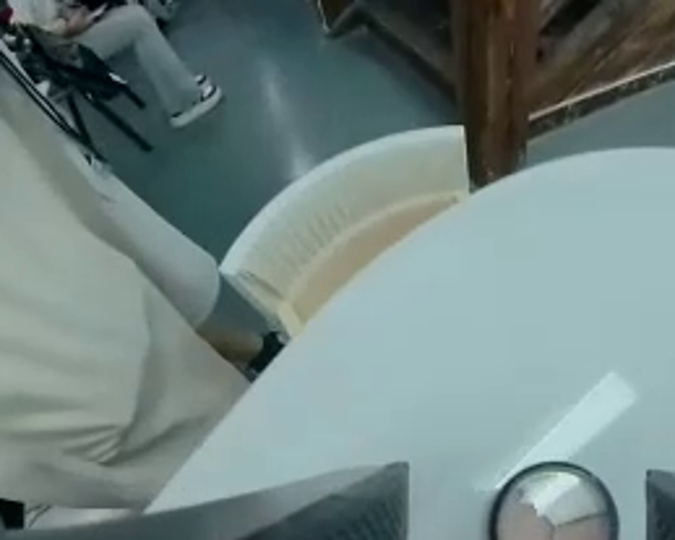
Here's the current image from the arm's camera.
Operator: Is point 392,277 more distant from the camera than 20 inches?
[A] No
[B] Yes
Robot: [A] No
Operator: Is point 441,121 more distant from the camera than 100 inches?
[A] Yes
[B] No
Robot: [B] No
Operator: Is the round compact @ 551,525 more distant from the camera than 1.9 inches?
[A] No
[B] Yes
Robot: [B] Yes
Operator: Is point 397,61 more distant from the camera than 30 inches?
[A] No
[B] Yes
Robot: [B] Yes
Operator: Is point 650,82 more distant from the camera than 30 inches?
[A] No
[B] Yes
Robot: [B] Yes
